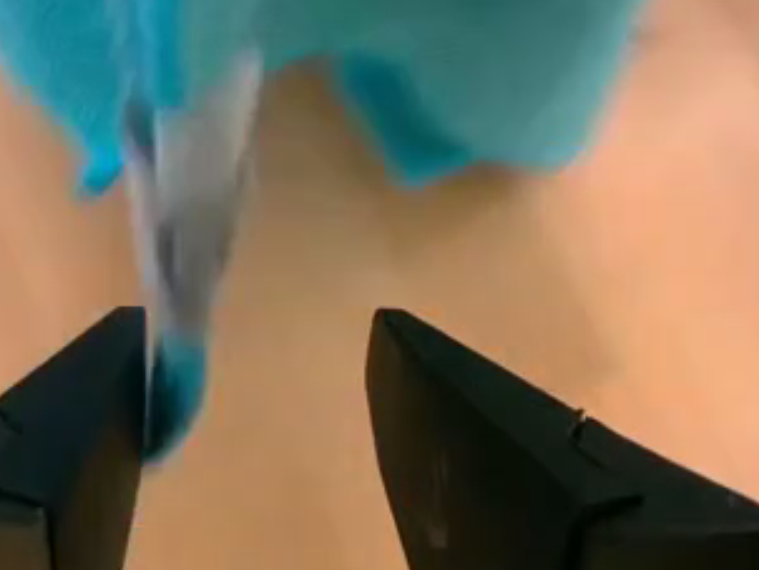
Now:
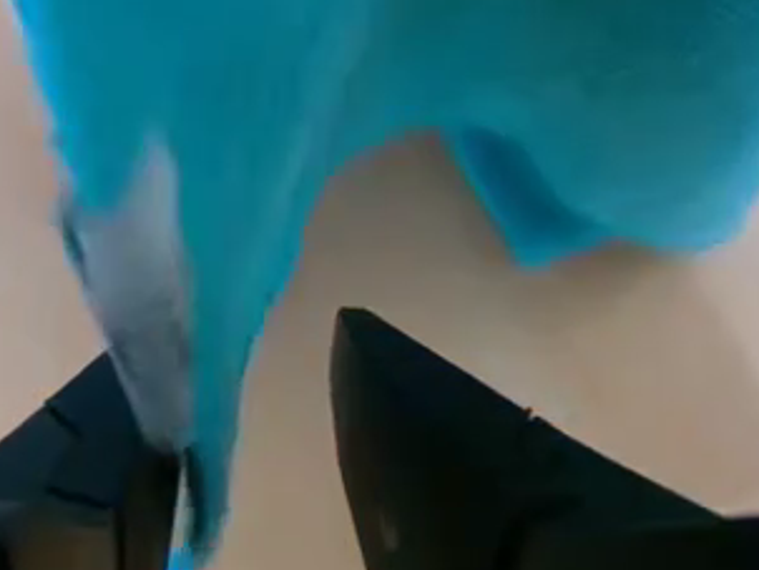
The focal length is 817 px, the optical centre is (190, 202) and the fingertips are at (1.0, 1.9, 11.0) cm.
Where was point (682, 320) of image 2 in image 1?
[525, 240]
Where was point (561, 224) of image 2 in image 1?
[434, 147]
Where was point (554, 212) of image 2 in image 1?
[428, 135]
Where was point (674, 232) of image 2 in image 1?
[530, 148]
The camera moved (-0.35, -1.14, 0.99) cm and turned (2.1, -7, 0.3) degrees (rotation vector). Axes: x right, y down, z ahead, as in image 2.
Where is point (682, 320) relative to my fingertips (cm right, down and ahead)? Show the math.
Same point in image 1: (525, 240)
Lens distortion: small
With the camera's turn undone = (525, 240) rotated by (-2.1, 7, -0.3) degrees = (650, 271)
Parallax in y = 271 − 320 = -49 px
Pixels from centre = 271 − 202 = 69 px
Depth = (focal length × move down − pixels from centre × move ahead) ÷ parallax = (817 × (-1.14) − 69 × 0.99) ÷ (-49) = (-931.38 − 68.31) ÷ (-49) = -999.69 ÷ (-49) = 20.4 cm
Right of the camera = (x − centre x) × depth ÷ focal length = (682 − 190) × 20.4 ÷ 817 = 12.3 cm
Down from the camera = (y − centre y) × depth ÷ focal length = (320 − 202) × 20.4 ÷ 817 = 2.9 cm
From the fingertips = (right, down, depth) − fingertips = (12.3, 2.9, 20.4) − (1.0, 1.9, 11.0) = (11.3, 1.0, 9.4) cm
Between the fingers? no
